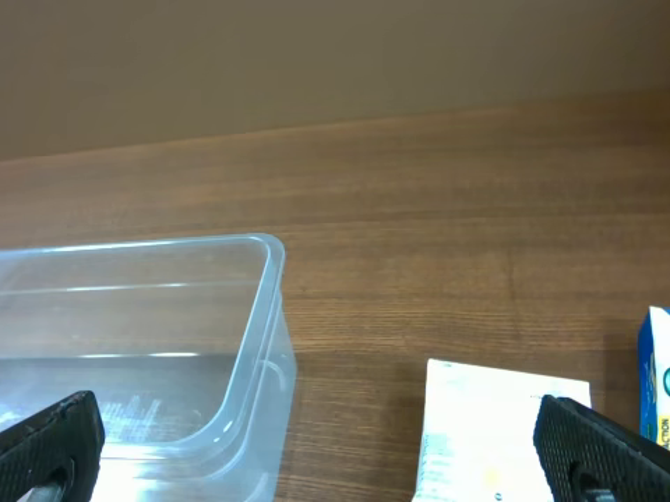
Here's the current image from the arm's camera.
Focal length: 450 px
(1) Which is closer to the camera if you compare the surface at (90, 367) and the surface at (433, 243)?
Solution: The surface at (90, 367)
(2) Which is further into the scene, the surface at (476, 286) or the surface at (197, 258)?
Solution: The surface at (476, 286)
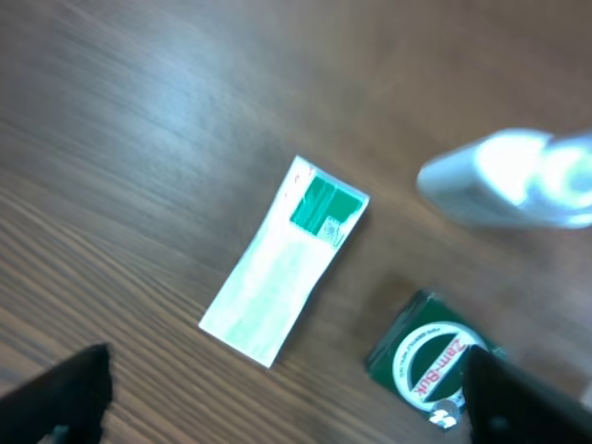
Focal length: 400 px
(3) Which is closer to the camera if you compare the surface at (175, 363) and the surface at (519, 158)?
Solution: The surface at (519, 158)
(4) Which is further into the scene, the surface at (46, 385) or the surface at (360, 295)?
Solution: The surface at (360, 295)
